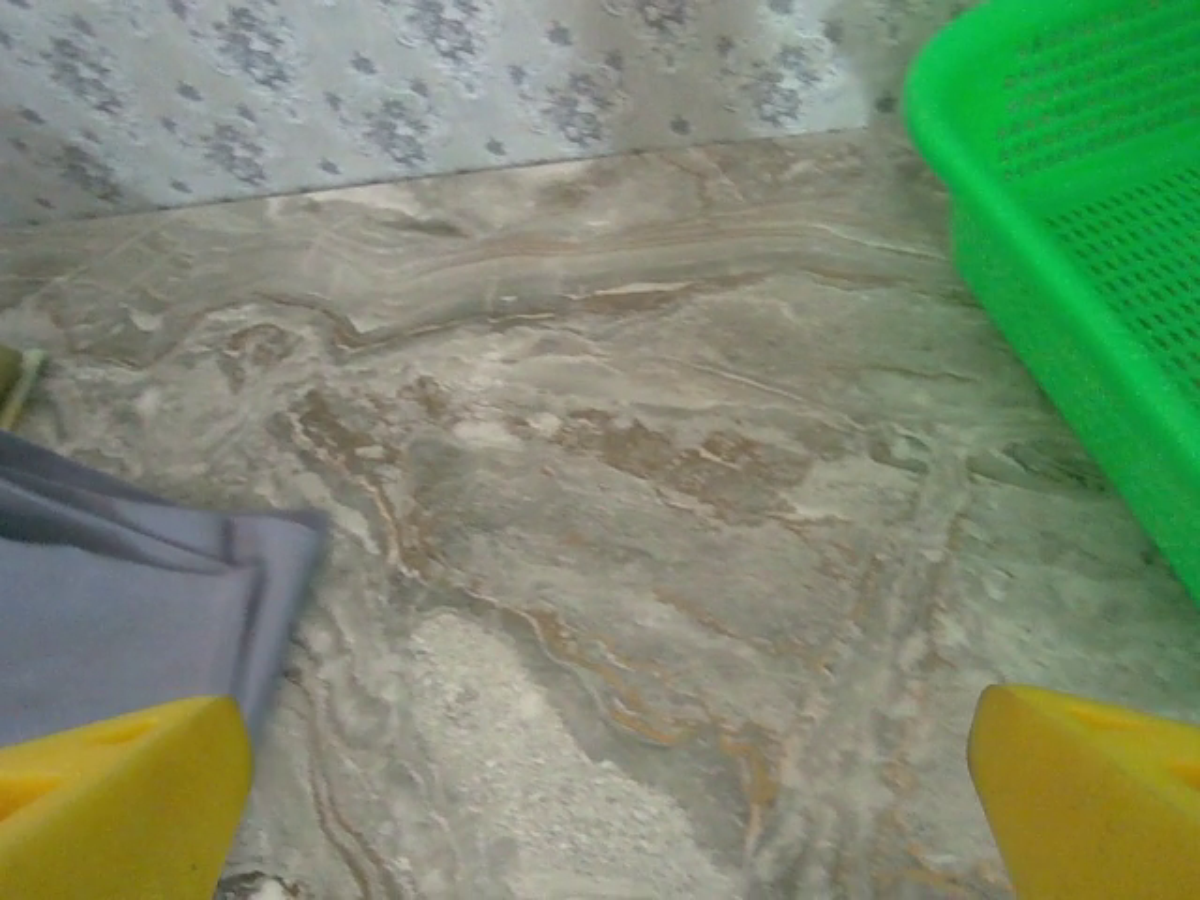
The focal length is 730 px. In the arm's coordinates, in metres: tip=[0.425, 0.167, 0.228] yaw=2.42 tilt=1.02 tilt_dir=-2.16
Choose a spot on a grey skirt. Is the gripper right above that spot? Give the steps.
Grey skirt: at (132, 600)
Spot straight below the gripper: (729, 842)
Gap right in the picture ≈ -0.262 m
Gap up in the picture ≈ 0.104 m
Picture right, in the arm's axes = (cos(yaw), sin(yaw)) = (cos(2.42), sin(2.42)) = (-0.751, 0.661)
Picture up, in the arm's axes = (-sin(yaw), cos(yaw)) = (-0.661, -0.751)
Move = gap right × picture right + gap up × picture up = -0.262 × (-0.751, 0.661) + 0.104 × (-0.661, -0.751) = (0.128, -0.251) m
New position = tip + move = (0.425, 0.167) + (0.128, -0.251) = (0.553, -0.084) m
Length of the move = √(0.128² + (-0.251)²) = 0.282 m
Lined up (within 0.02 m)? 0.282 ≥ 0.02, so no
